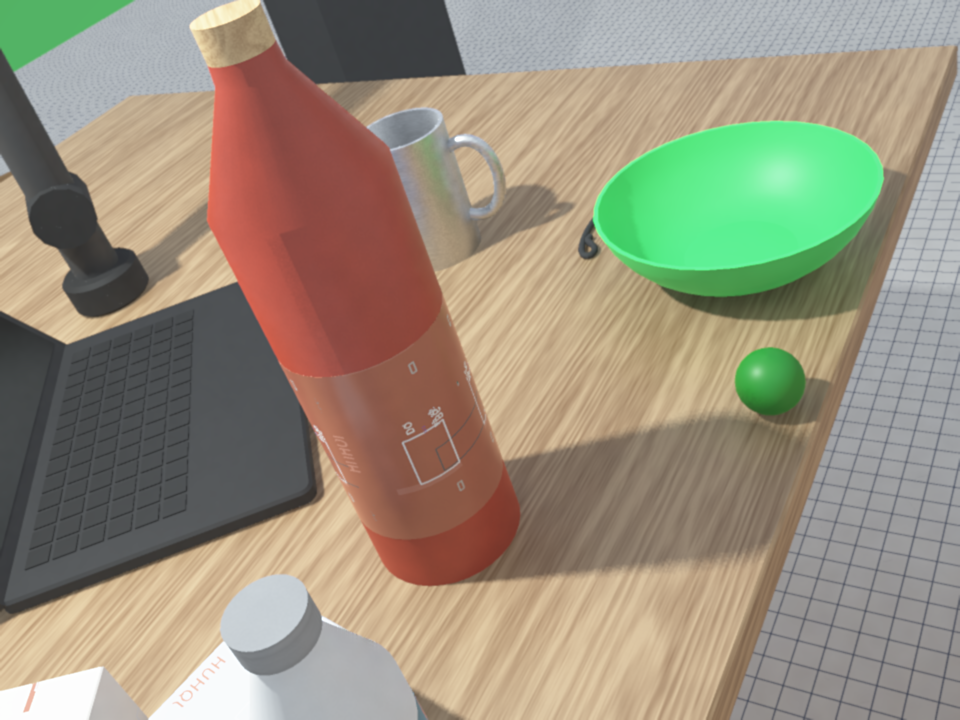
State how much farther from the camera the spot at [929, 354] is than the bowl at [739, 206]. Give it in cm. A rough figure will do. 87
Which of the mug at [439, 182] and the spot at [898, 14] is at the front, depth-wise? mug at [439, 182]
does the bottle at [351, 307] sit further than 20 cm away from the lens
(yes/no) Yes.
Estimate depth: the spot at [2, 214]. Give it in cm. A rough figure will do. 121
